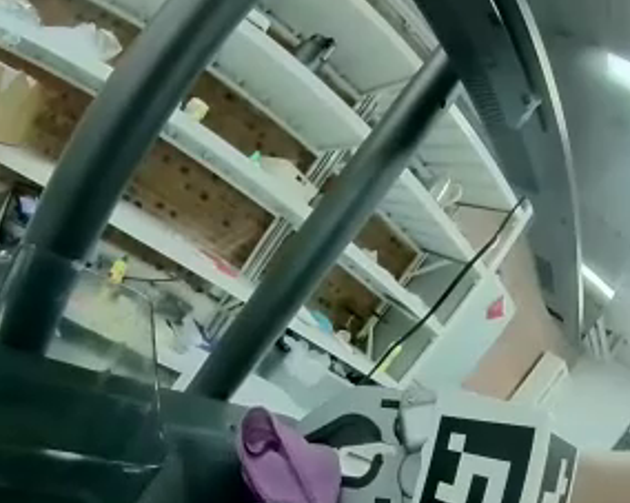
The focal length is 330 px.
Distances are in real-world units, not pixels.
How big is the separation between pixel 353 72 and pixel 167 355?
5.837ft

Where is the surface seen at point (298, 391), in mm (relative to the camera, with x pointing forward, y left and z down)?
(1665, 74, 733)

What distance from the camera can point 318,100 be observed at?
1404 mm

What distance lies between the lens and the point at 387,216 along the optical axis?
231.3 centimetres

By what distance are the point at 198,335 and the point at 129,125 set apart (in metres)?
1.500

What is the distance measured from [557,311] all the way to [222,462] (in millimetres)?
603

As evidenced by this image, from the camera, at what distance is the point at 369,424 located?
0.698 ft

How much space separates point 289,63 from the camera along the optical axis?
1.276 metres

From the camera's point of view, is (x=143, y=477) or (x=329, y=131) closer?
(x=143, y=477)

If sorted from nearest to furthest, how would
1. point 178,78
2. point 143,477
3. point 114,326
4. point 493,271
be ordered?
point 143,477
point 114,326
point 178,78
point 493,271

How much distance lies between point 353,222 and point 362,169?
5.2cm

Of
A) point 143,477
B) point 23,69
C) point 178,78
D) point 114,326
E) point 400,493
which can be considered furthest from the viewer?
point 23,69

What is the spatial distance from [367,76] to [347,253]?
1020 mm

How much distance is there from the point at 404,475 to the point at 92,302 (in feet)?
0.652

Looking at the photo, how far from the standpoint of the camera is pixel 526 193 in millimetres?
372

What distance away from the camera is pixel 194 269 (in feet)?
4.227

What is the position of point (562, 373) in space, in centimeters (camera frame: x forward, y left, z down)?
(359.4, -311.3, 129.6)

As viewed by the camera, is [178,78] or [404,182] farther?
[404,182]

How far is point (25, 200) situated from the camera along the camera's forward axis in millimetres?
892

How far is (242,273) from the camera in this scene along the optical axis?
187.6 cm

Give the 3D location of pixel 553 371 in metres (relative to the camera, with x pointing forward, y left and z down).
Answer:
(3.619, -2.987, 1.277)

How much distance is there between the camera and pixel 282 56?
1260 millimetres

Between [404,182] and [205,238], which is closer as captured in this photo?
[404,182]
